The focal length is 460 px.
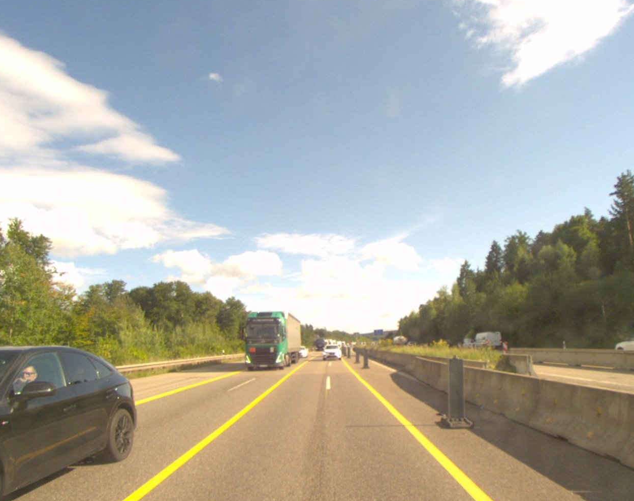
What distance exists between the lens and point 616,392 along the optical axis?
11.6m

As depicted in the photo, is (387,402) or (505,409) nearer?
(505,409)

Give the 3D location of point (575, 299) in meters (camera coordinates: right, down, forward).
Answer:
(30.21, 5.84, 53.50)

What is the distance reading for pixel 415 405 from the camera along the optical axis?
1135 cm

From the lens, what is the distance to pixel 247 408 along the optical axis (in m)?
11.8

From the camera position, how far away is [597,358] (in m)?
19.7

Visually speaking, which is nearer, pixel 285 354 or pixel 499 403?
pixel 499 403

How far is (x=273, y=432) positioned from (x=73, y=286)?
7584 cm

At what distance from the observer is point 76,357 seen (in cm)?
4103

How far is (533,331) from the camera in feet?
202

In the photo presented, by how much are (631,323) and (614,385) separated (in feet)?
122

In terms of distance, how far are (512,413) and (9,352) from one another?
36.1m

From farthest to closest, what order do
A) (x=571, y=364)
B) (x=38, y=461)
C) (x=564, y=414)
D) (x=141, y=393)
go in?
1. (x=571, y=364)
2. (x=141, y=393)
3. (x=564, y=414)
4. (x=38, y=461)

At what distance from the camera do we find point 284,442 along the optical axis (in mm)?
7446

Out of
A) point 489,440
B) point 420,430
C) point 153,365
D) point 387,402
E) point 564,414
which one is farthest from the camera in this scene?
point 153,365

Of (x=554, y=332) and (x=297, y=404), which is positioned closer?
(x=297, y=404)

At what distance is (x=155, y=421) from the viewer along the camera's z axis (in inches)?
398

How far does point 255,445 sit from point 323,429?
1.70m

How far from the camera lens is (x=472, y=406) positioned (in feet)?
33.7

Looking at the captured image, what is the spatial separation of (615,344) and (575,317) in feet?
32.4

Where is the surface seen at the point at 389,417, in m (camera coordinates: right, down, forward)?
(1.59, 3.62, 9.56)

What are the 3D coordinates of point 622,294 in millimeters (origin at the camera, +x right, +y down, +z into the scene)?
(30403, 4555, 45652)

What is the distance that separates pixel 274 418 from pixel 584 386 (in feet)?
31.2
